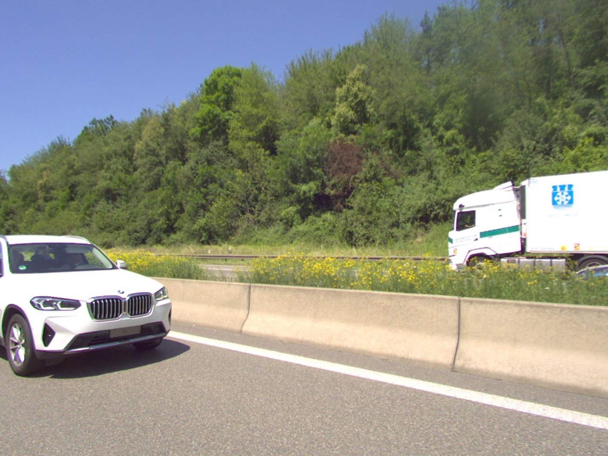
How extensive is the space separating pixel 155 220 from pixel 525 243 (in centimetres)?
4749

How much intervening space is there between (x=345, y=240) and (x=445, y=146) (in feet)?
56.2

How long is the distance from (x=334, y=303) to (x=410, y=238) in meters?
31.4

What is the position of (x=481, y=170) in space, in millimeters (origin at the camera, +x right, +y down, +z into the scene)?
(15498, -4876, 40072)

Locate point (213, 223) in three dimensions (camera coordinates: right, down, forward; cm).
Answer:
(-991, -51, 4772)

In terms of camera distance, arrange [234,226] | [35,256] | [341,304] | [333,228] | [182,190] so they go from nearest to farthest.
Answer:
[341,304] → [35,256] → [333,228] → [234,226] → [182,190]

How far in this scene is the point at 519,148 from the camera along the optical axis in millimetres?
34636

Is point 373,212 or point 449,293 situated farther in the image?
point 373,212

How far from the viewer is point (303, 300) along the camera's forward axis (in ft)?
22.0

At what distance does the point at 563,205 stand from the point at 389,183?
1996 cm

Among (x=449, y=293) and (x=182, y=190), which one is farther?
(x=182, y=190)

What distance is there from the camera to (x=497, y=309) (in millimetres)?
5047

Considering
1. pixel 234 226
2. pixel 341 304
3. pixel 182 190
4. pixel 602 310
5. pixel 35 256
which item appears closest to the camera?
pixel 602 310

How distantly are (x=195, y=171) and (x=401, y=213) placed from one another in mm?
27370

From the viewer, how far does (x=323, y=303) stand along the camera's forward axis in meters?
6.49

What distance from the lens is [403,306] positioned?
5.70 m

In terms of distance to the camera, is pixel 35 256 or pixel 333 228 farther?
pixel 333 228

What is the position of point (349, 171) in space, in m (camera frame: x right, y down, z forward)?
(4.08, -4.97, 40.74)

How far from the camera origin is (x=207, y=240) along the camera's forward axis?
48.6 metres

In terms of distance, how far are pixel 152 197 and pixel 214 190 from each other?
13.3 metres

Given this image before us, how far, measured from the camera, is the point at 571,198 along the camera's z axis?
17.6m

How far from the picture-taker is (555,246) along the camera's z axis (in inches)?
696

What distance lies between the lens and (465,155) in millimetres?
41564
